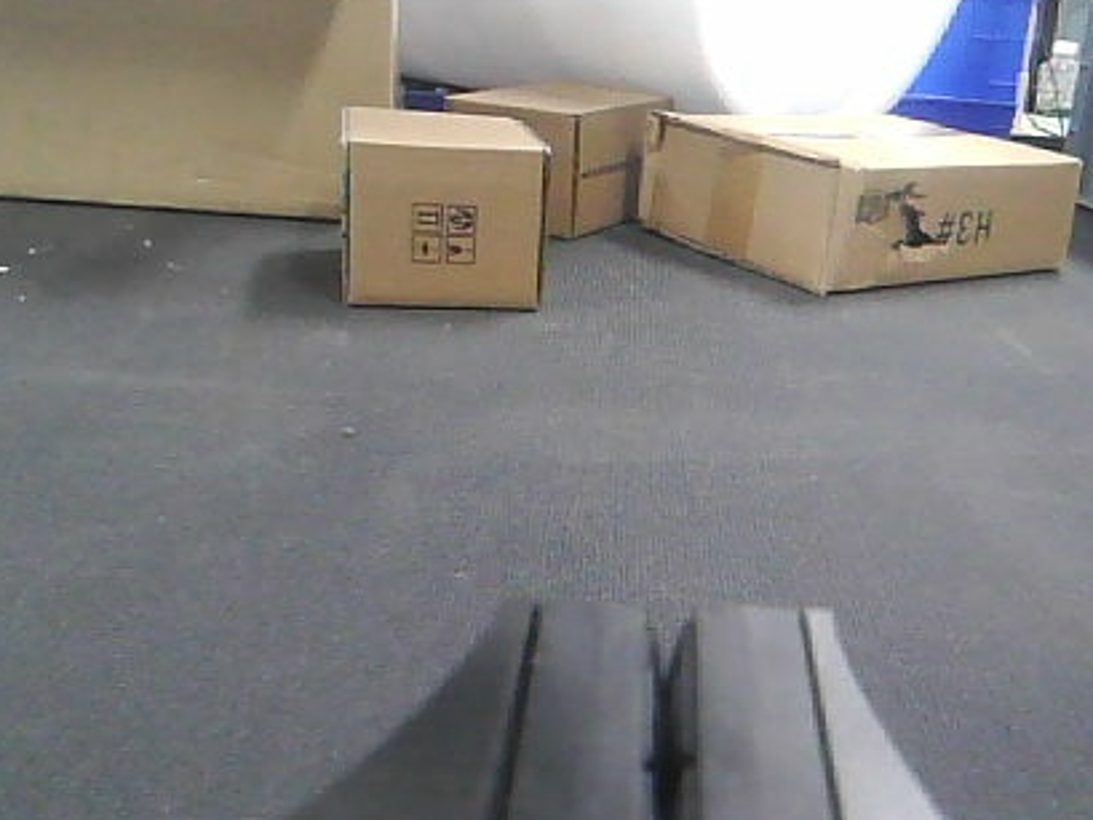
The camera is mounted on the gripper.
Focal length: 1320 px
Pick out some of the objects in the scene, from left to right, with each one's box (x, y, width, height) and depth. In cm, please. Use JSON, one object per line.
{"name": "brown cardboard box", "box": [342, 110, 209, 200], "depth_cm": 74.3}
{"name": "brown cardboard box", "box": [449, 83, 222, 155], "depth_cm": 96.3}
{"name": "brown cardboard box", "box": [641, 115, 441, 179], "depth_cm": 86.4}

